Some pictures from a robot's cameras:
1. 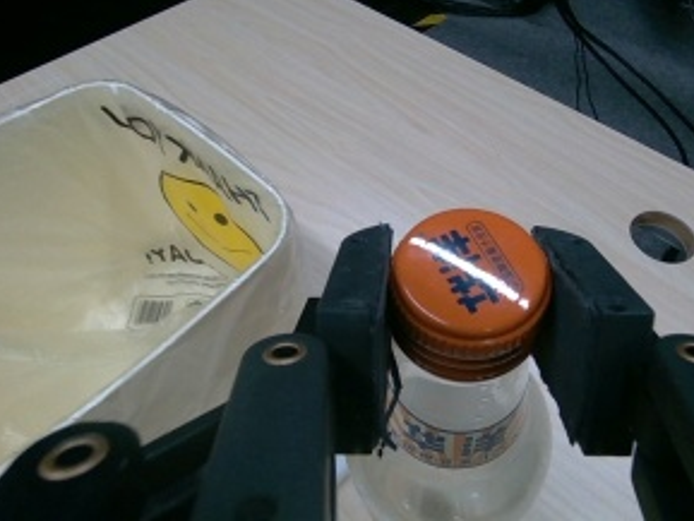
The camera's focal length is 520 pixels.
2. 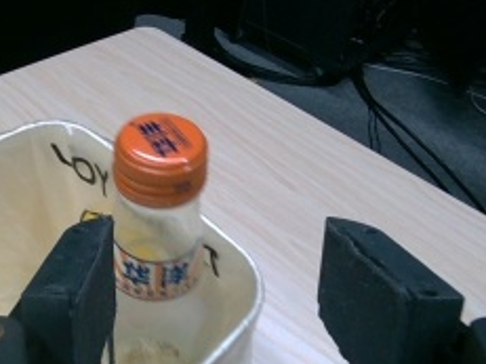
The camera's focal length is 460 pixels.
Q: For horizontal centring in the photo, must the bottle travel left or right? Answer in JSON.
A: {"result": "right"}
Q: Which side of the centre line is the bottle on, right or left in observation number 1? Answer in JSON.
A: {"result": "right"}
